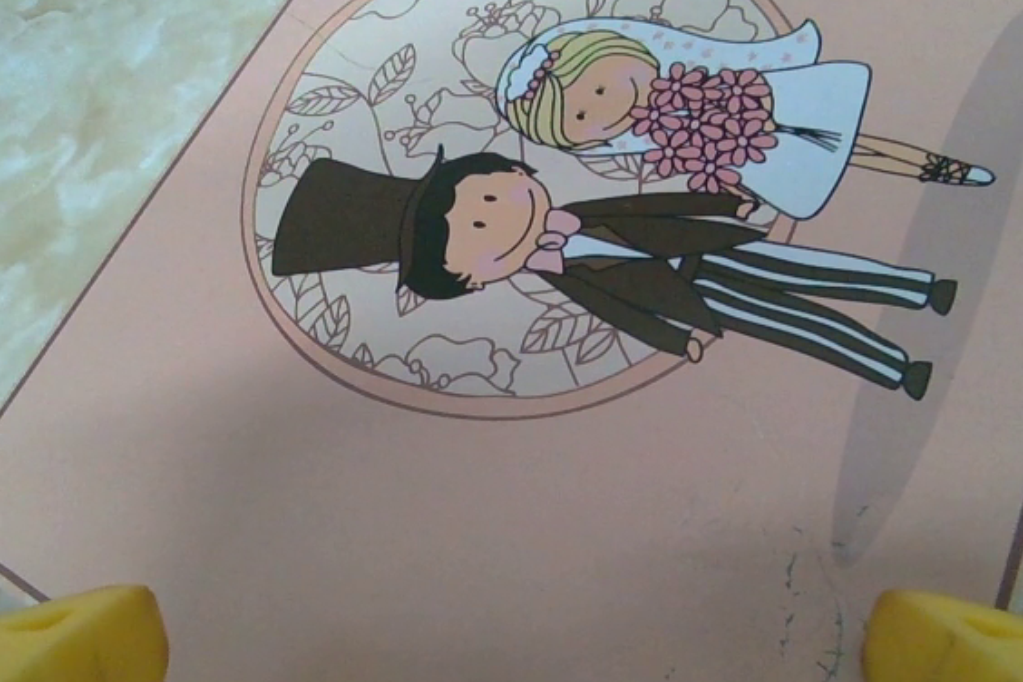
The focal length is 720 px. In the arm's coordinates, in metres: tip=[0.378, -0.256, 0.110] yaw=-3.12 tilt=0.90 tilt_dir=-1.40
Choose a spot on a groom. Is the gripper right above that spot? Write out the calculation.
Groom: pixel (666, 274)
Where the gripper would land: (583, 658)
Gap right in the picture ≈ 0.029 m
Gap up in the picture ≈ 0.105 m
Picture right, in the arm's axes = (cos(yaw), sin(yaw)) = (cos(-3.12), sin(-3.12)) = (-1.000, -0.022)
Picture up, in the arm's axes = (-sin(yaw), cos(yaw)) = (0.022, -1.000)
Move = gap right · picture right + gap up · picture up = 0.029 · (-1.000, -0.022) + 0.105 · (0.022, -1.000) = (-0.027, -0.106) m
Target = tip + move = (0.378, -0.256) + (-0.027, -0.106) = (0.351, -0.362) m
Length of the move = √((-0.027)² + (-0.106)²) = 0.109 m
Lined up (within 0.02 m)? 0.109 ≥ 0.02, so no
